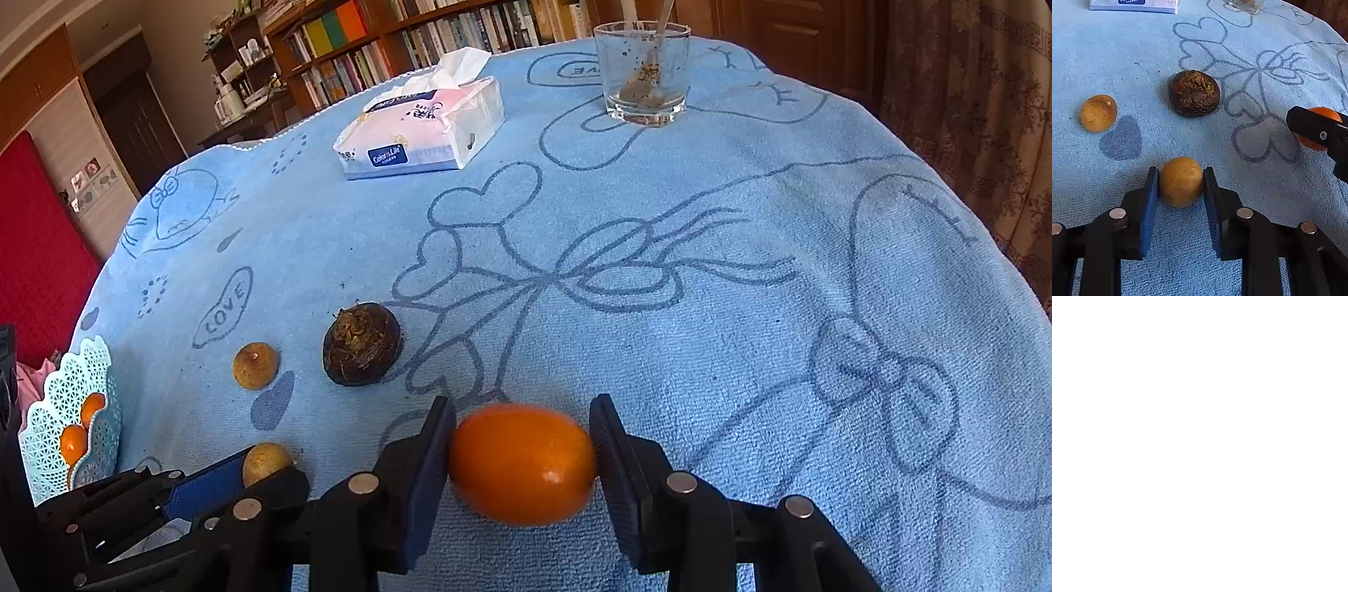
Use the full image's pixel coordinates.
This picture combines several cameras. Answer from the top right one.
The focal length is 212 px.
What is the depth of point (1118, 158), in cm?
13.4
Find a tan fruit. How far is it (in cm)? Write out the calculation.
Location: (1181, 186)
Opposite edges: (1160, 182), (1202, 182)
Span in the image = 1202 - 1160 = 42 px
Actual span ~ 2.3 cm
Distance from the camera = focal length * actual span / span in the image = 212 * 2.3 / 42 = 11.6 cm
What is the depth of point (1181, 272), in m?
0.095
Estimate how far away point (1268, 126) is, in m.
0.168
